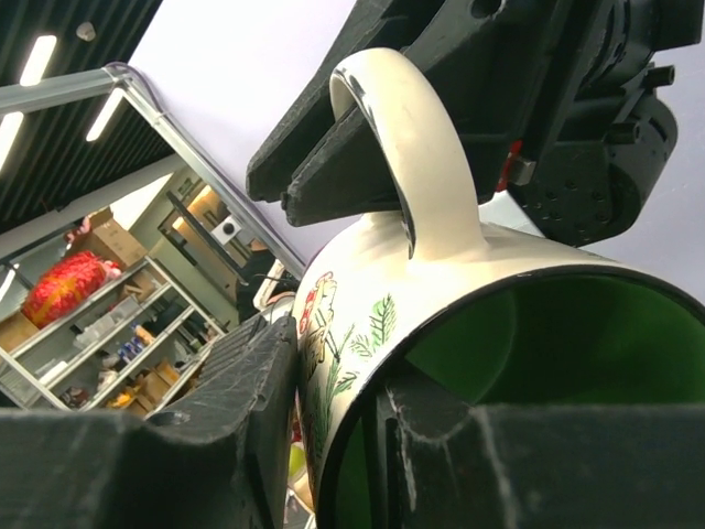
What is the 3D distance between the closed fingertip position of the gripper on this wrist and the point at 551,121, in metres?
0.104

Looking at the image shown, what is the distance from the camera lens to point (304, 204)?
0.134m

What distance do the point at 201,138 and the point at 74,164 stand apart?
3681 millimetres

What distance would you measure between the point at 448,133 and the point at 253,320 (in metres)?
0.912

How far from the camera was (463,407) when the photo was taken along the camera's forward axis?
3.15 inches

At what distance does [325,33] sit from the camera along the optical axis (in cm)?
73.9

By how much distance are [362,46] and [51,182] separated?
4.529 m

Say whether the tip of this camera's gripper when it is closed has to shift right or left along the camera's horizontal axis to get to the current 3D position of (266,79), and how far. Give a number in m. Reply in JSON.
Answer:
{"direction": "left", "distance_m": 0.139}

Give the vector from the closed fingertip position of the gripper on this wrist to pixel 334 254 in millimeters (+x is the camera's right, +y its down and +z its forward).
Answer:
(2, -23, 2)

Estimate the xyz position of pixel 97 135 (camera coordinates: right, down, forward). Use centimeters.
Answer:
(-203.2, -103.1, 371.7)

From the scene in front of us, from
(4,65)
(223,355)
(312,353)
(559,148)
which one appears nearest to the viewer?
(312,353)

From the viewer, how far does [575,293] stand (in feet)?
0.452

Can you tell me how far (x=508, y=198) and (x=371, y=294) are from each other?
18.7 centimetres

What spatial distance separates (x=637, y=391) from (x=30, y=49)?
314.1 cm

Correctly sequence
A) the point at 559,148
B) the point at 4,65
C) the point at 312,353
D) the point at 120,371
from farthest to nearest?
1. the point at 120,371
2. the point at 4,65
3. the point at 559,148
4. the point at 312,353

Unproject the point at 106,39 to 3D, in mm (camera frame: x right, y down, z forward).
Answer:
(-1491, -1364, 2827)

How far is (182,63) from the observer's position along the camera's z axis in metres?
0.840

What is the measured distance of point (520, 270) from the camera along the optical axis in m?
0.091

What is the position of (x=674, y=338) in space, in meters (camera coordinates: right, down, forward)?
(0.078, 0.018, 0.116)

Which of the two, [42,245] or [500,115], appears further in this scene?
[42,245]

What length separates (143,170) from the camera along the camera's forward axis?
4.728 m

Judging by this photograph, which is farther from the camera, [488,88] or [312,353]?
[488,88]

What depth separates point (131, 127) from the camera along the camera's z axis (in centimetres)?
412.0

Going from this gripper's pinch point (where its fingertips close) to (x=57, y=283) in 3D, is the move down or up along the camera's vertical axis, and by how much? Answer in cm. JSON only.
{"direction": "down", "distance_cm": 13.1}

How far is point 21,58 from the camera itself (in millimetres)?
2446

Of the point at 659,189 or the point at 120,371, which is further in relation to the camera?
the point at 120,371

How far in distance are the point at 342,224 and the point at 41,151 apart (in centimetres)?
348.1
